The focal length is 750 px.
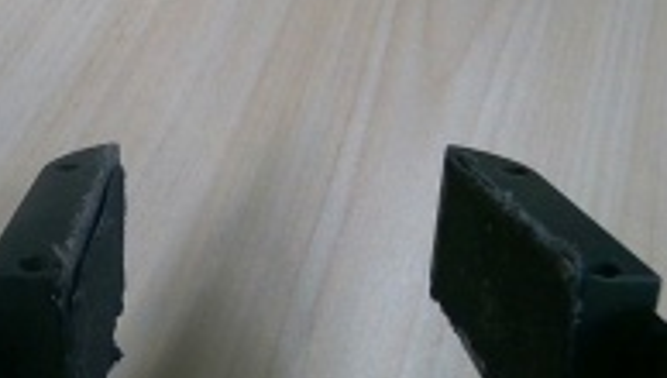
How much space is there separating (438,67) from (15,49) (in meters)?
0.09

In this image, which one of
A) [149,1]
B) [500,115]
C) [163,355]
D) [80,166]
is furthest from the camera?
[500,115]

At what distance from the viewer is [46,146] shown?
133mm

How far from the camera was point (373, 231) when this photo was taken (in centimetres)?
15.1

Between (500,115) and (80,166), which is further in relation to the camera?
(500,115)

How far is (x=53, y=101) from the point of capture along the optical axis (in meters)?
0.14

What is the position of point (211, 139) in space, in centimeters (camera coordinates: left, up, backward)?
(2.4, 1.0, -14.5)

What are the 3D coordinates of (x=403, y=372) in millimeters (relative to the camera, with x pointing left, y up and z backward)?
(-12, -34, -142)

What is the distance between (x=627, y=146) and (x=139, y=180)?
0.11 metres

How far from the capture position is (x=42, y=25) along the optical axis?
0.463 ft

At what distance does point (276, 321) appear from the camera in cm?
13.7

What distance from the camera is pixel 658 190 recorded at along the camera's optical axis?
0.588 feet

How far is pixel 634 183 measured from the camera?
0.18 metres

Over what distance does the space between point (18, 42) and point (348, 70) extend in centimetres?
6.9

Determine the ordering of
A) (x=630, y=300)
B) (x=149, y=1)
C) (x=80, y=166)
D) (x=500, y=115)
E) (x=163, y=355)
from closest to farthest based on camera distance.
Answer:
(x=630, y=300), (x=80, y=166), (x=163, y=355), (x=149, y=1), (x=500, y=115)

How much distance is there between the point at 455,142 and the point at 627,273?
0.319 ft

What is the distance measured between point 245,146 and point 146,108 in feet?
0.07

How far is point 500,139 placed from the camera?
170 millimetres

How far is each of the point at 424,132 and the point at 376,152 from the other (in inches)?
0.51

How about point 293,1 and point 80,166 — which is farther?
point 293,1

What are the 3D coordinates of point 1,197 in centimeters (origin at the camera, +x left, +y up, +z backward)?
(5.9, -0.2, -12.7)

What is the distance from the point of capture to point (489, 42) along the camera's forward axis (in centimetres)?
17.9
